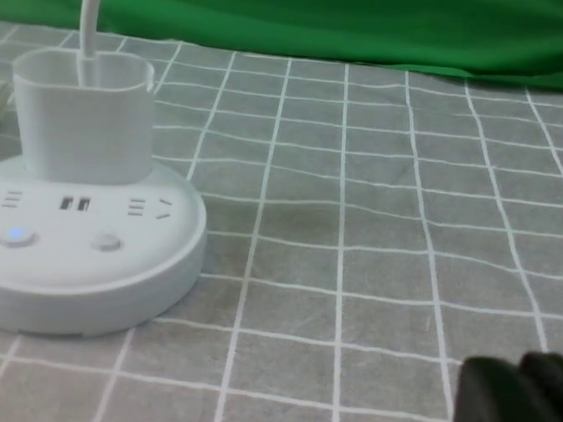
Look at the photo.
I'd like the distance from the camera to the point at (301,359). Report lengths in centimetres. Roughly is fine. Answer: Roughly 34 centimetres from the viewpoint.
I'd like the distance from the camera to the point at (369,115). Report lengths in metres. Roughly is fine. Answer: Maybe 0.56 metres.
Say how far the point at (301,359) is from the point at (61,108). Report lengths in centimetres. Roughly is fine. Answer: Straight line: 17 centimetres.
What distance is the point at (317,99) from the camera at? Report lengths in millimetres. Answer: Depth: 571 millimetres.
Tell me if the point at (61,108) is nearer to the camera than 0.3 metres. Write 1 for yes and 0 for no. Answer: 0
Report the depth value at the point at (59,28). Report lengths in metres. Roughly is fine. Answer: Maybe 0.64 metres.
